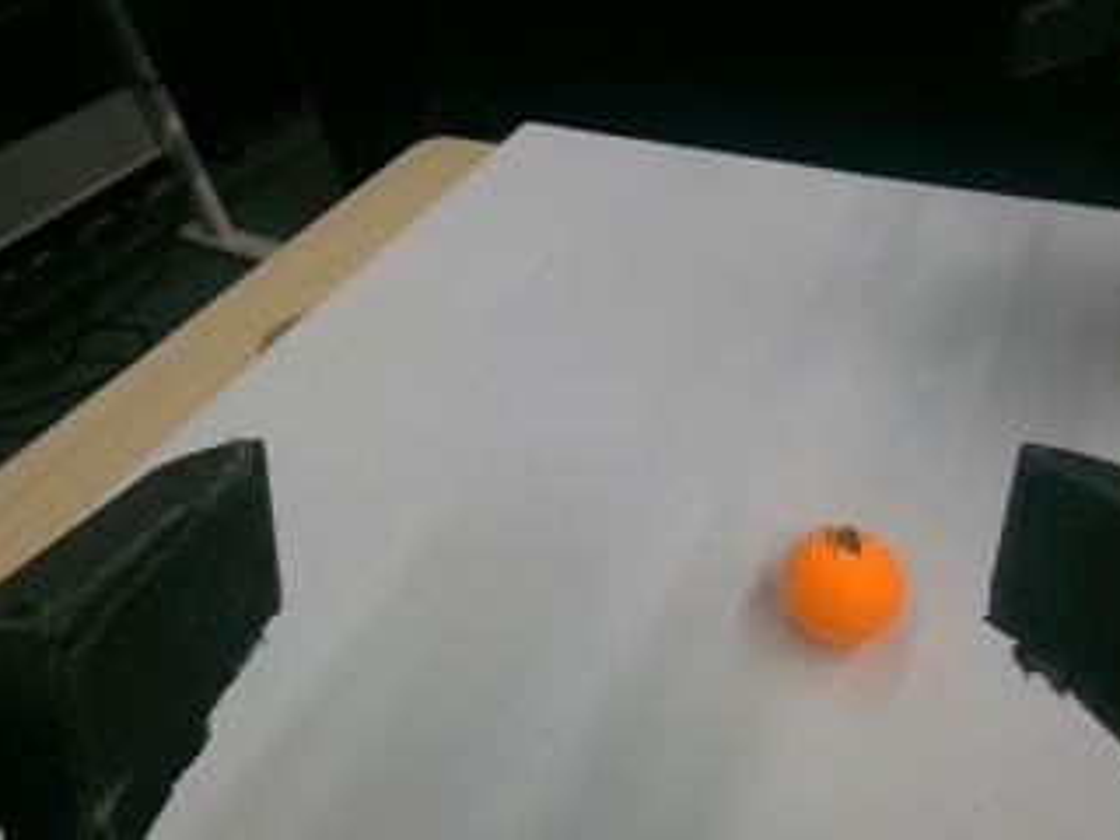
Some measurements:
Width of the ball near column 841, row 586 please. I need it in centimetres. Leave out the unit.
4.0
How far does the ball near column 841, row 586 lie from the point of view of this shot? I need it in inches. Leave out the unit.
9.6
